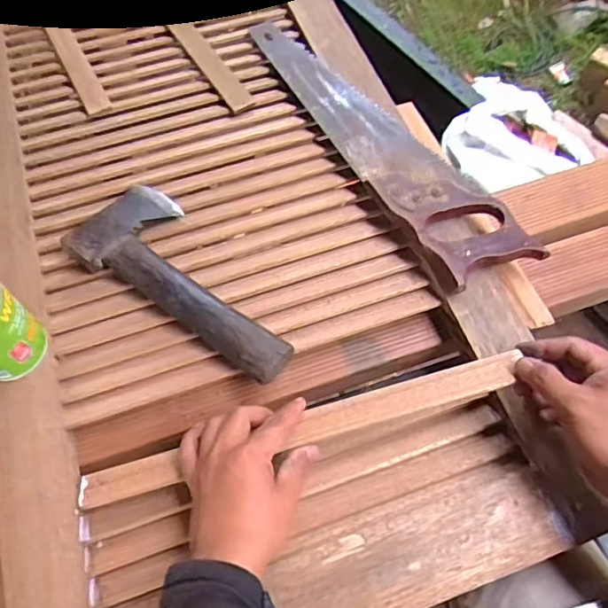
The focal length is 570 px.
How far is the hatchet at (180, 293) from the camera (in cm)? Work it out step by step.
Edge pixels: (91, 215), (294, 351)
Real size ~ 24.5 cm
Size in pixels = sqrt((294 - 91)**2 + (351 - 215)**2) = 244 px
Distance from the camera = focal length * real size / size in pixels = 570 * 24.5 / 244 = 57.2 cm
